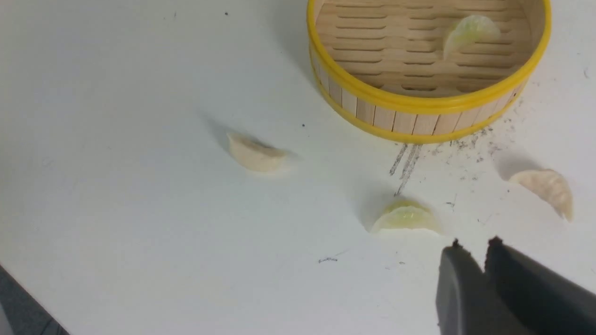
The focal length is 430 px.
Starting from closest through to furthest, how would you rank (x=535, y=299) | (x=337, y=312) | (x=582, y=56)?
(x=535, y=299), (x=337, y=312), (x=582, y=56)

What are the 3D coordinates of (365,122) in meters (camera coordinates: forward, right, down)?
(0.415, 0.065, -0.044)

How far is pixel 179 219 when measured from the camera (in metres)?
0.414

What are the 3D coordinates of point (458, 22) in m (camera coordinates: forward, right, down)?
(0.409, 0.153, -0.138)

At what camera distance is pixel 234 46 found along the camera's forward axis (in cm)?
50.3

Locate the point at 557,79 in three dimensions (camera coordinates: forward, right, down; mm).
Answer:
(431, 263, -89)

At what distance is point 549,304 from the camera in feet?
0.273

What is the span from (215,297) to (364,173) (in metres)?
0.178

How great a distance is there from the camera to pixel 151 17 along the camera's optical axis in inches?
21.29

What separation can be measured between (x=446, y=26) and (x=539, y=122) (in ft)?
0.434

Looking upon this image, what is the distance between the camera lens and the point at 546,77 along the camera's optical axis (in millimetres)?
434

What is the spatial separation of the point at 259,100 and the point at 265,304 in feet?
0.703

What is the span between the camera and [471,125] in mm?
400

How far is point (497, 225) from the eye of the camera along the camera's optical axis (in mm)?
374

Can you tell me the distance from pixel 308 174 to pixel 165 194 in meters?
0.144

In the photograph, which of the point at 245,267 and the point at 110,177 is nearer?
the point at 245,267

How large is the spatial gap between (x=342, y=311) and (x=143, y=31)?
405 millimetres

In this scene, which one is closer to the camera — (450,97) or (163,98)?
(450,97)

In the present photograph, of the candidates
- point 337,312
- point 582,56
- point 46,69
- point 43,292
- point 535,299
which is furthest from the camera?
point 46,69

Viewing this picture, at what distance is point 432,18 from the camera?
17.35 inches

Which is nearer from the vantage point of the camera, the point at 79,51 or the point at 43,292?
the point at 43,292

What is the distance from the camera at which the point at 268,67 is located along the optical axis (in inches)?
19.02

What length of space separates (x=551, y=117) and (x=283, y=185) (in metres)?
0.268
